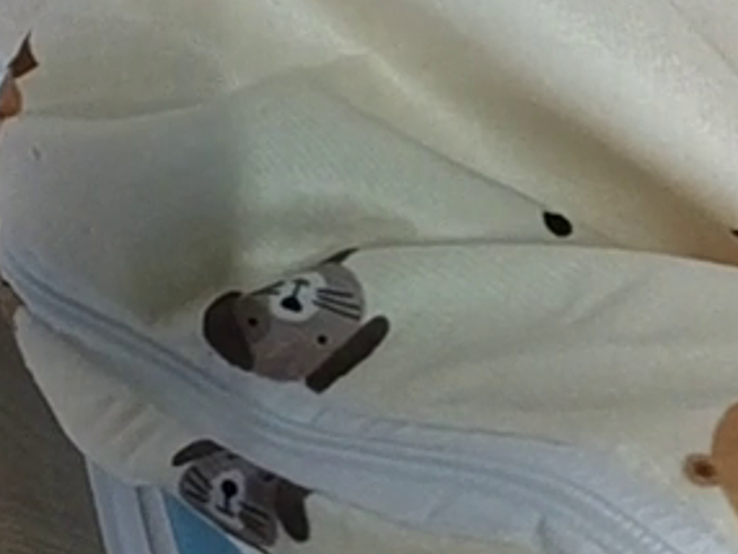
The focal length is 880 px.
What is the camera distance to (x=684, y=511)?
89 mm

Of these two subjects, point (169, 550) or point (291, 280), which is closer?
point (291, 280)

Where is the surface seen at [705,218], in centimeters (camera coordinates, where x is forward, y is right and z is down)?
(13.2, 5.3, -0.9)

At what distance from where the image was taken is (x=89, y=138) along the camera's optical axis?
139 millimetres

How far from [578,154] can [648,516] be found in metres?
0.064

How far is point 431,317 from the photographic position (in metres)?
0.116

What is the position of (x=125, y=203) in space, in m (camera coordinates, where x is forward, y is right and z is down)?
(0.135, -0.038, -0.012)

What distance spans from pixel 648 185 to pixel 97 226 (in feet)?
0.287

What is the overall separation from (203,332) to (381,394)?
31 millimetres

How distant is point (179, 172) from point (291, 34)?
2.7 centimetres

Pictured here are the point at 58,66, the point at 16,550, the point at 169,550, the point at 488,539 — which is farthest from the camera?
the point at 169,550

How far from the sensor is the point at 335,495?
106 mm

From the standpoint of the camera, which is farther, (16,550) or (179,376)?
(16,550)

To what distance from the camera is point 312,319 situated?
0.120 m

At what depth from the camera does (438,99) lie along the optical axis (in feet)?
0.437

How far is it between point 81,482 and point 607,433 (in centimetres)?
19.8

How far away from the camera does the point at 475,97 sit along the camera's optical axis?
13.3 centimetres

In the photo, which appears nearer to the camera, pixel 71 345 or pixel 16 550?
pixel 71 345

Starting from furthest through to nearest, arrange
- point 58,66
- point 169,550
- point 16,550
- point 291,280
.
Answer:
point 169,550, point 16,550, point 58,66, point 291,280

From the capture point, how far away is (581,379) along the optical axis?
10.4cm

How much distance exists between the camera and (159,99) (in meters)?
0.139

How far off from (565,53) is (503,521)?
7.2cm

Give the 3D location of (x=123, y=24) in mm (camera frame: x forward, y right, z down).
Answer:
(142, -42, -43)
